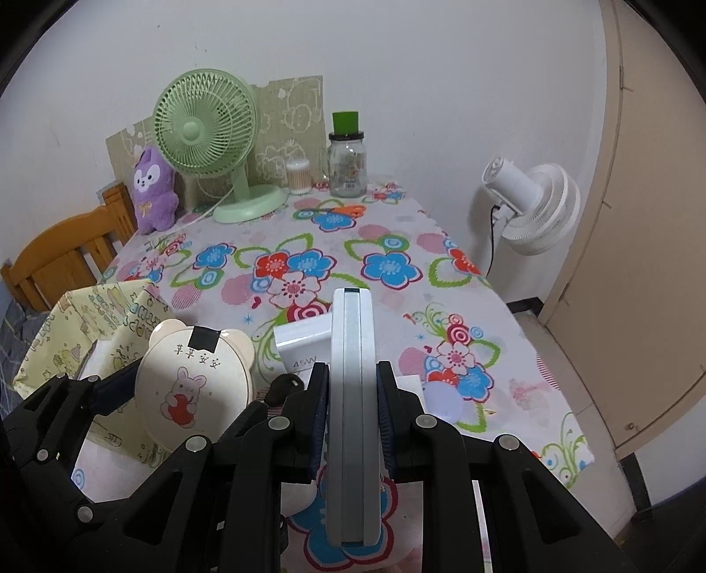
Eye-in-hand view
sensor-to-white remote control located at [351, 397] distance (centimetres): 10.4
3D dist point [136, 266] to the white remote control located at [351, 397] (centimetres): 53.9
point [507, 295] depth from viewpoint (centimetres): 110.7
